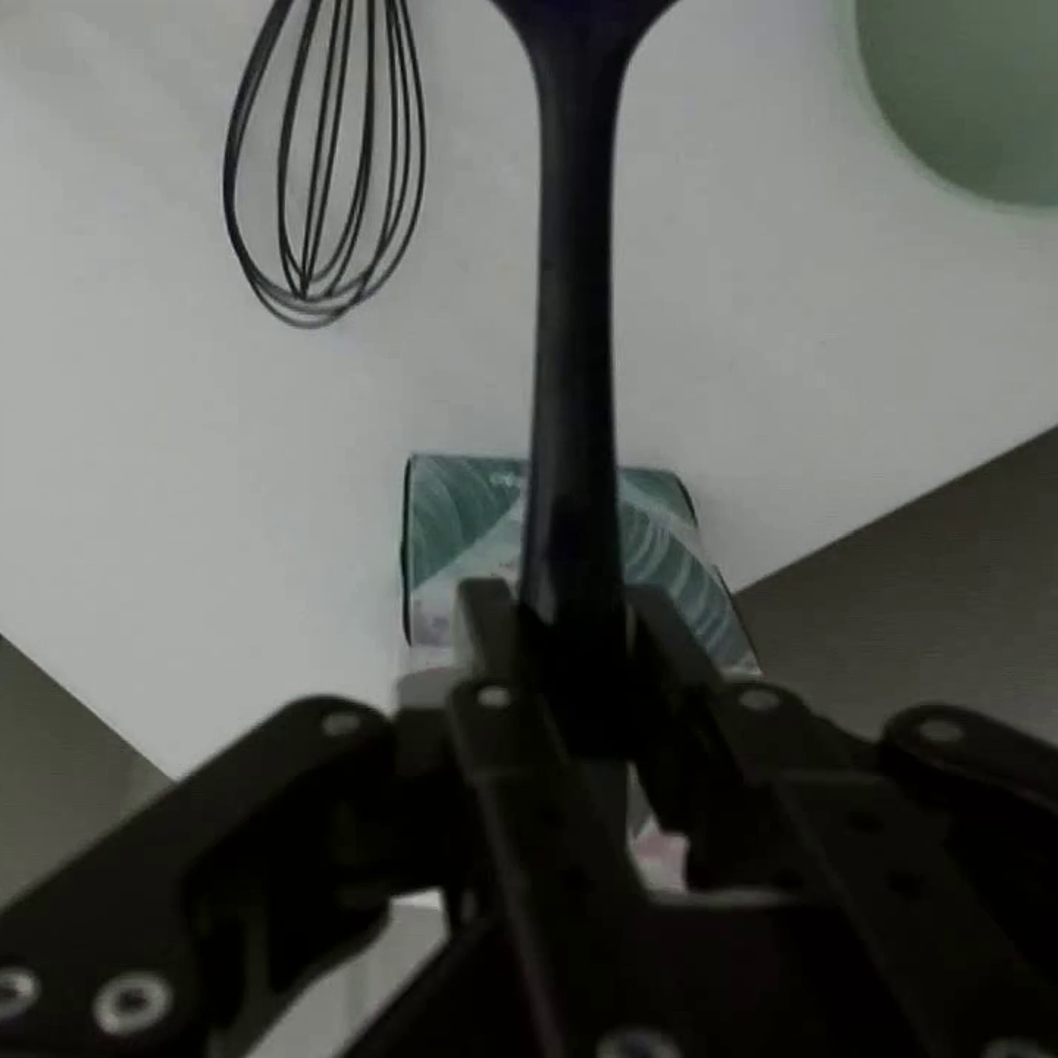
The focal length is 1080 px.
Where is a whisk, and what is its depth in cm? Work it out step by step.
Location: (356, 196)
Opposite edges: (224, 163), (423, 163)
Span in the image = 423 − 224 = 199 px
Actual span ≈ 7.1 cm
Distance = focal length × actual span ÷ span in the image = 1080 × 7.1 ÷ 199 = 38.5 cm
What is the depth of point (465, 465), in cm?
45.0
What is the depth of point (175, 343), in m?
0.430
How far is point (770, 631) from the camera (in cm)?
69.9
